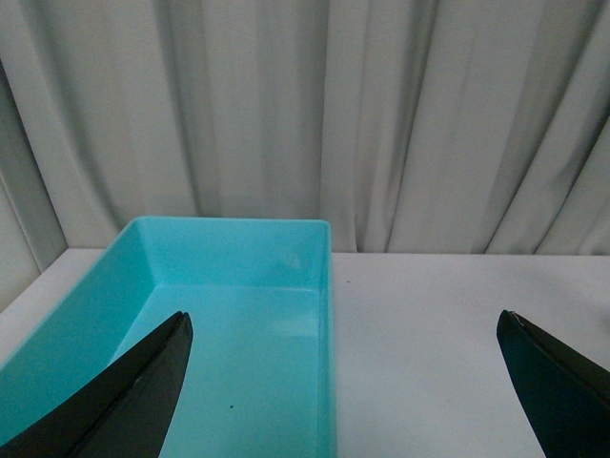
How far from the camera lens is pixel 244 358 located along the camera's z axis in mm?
406

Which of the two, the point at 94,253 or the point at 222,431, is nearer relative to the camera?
the point at 222,431

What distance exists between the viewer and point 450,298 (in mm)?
496

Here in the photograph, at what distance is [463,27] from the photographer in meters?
0.39

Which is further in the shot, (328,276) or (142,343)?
(328,276)

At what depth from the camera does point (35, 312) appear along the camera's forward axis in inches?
18.53

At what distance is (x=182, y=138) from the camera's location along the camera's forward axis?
1.556ft

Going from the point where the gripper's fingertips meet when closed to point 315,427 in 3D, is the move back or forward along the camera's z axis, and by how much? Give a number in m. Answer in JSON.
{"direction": "forward", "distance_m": 0.238}

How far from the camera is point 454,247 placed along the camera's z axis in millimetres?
573

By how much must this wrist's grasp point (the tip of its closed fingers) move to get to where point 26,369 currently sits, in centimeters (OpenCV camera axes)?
(-22.4, 8.3, 18.9)

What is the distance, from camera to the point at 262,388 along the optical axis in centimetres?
37.4

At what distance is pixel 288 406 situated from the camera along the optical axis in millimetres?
357

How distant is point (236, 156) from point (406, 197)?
0.23 meters

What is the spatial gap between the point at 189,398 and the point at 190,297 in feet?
0.50

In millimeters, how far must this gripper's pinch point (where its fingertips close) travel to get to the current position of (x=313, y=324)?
359

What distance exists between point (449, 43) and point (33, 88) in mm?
475

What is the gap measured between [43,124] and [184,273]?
0.25 meters

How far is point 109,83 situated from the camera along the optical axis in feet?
1.48

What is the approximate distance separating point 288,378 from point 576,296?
398mm

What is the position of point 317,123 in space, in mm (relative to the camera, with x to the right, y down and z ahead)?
(16, -137, 471)

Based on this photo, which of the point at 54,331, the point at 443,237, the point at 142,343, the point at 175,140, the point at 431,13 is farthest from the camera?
the point at 443,237

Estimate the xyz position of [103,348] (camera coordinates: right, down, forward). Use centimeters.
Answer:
(-20.8, 11.8, 39.0)

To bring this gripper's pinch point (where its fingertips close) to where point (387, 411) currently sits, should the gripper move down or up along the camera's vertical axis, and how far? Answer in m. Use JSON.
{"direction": "down", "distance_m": 0.147}

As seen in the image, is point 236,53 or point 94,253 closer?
point 236,53

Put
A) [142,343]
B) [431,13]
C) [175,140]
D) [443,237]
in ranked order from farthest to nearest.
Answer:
[443,237]
[175,140]
[431,13]
[142,343]

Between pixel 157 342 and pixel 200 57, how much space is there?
0.43m

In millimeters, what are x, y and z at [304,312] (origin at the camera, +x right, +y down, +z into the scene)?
(0, 95, 467)
